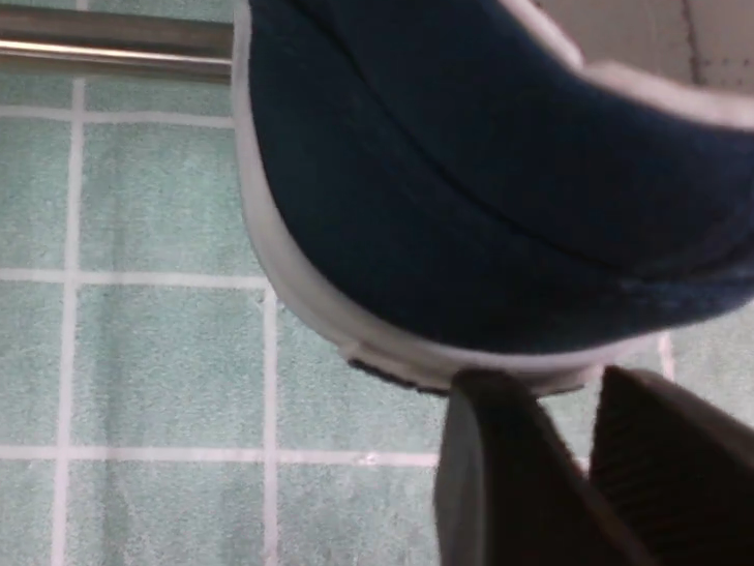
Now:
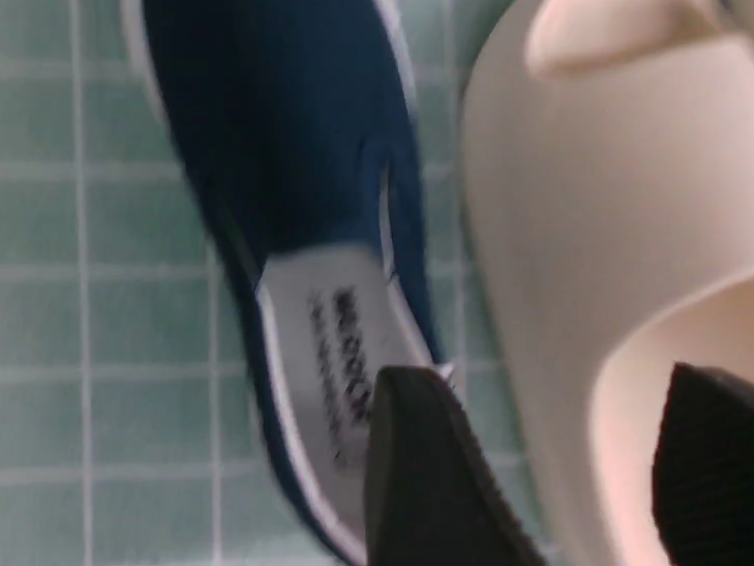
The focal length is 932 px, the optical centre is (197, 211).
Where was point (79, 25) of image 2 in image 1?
out of view
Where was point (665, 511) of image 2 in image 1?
on the gripper
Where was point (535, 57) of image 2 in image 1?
out of view
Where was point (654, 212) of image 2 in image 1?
out of view
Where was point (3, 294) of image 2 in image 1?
out of view
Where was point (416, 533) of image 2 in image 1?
on the gripper
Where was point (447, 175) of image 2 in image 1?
out of view
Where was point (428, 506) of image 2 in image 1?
on the gripper
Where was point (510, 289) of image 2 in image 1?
out of view
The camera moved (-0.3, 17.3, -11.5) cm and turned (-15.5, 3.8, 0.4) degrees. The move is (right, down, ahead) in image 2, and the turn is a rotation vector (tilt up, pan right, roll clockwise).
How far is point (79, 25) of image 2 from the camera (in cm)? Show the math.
In image 1: out of view, so can't triangulate
Depth by eye: about 33.7 cm
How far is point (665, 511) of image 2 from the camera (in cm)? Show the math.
In image 1: it moves with the camera, so can't triangulate
Depth by eye: about 11.4 cm
